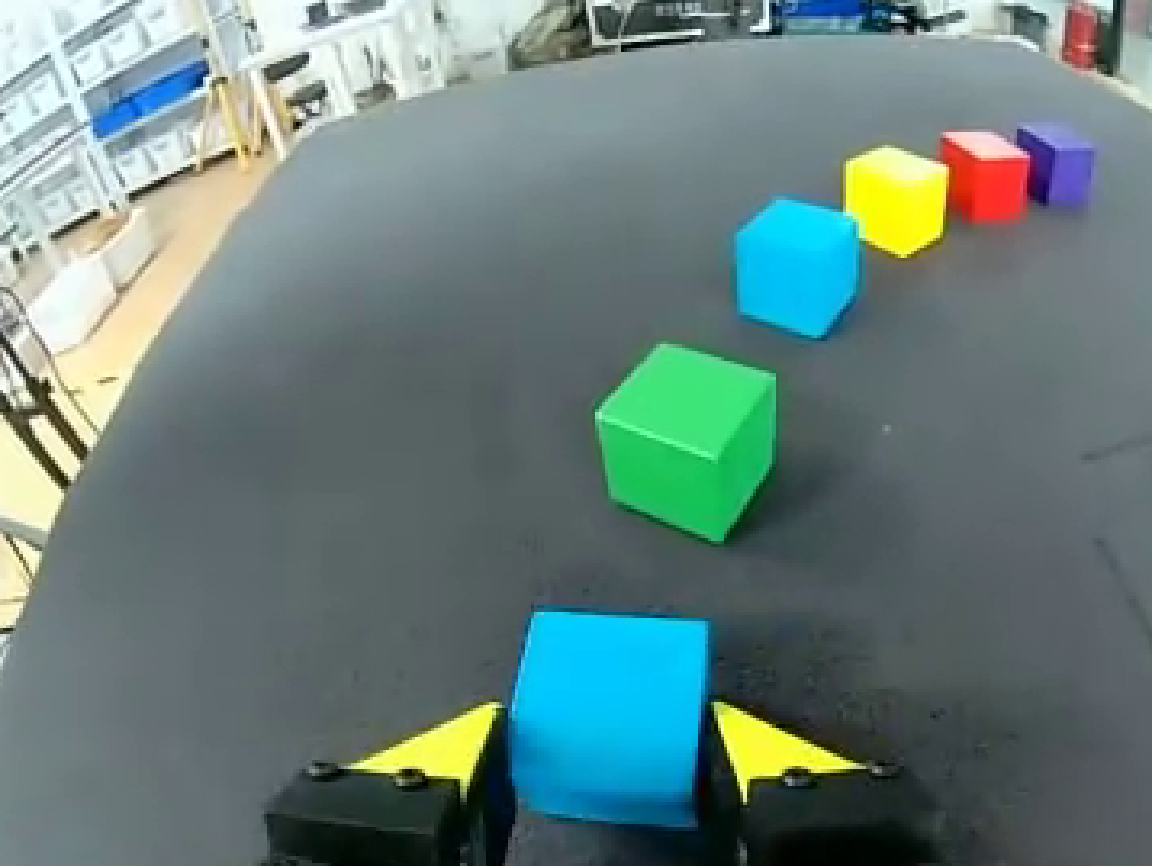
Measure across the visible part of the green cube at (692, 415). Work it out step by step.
Real span ~ 4.0 cm
Endpoints: (653, 517), (716, 355)
Span in the image = sqrt((716 - 653)**2 + (517 - 355)**2) = 174 px
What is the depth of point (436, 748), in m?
0.086
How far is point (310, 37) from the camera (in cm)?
161.4
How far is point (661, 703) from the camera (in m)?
0.098
